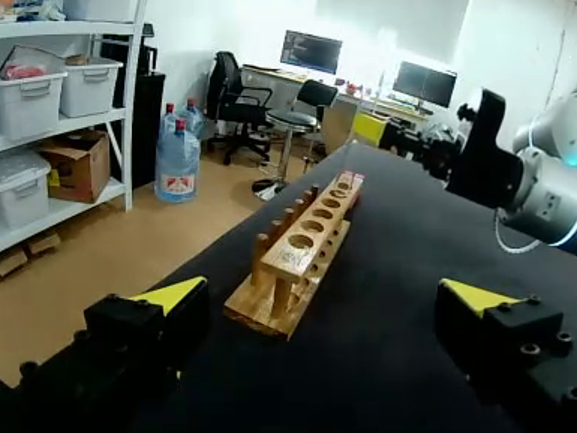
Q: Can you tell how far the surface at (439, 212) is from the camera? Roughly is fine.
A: About 61 cm from the camera.
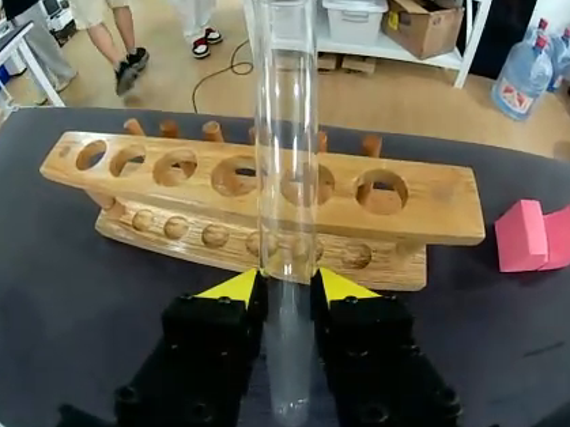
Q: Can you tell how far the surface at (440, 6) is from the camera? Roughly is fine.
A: About 94 cm from the camera.
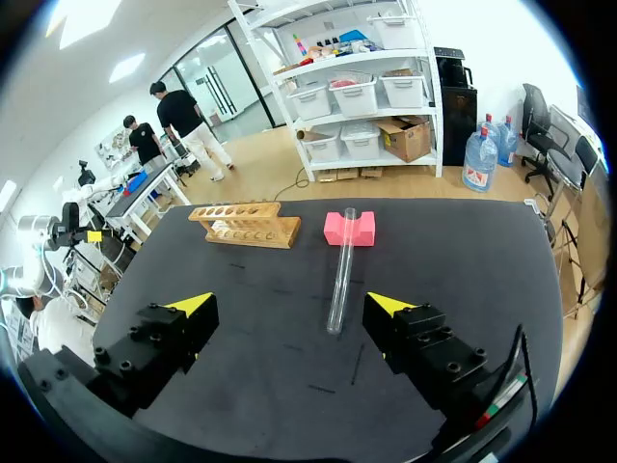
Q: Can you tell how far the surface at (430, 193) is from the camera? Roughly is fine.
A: About 125 cm from the camera.
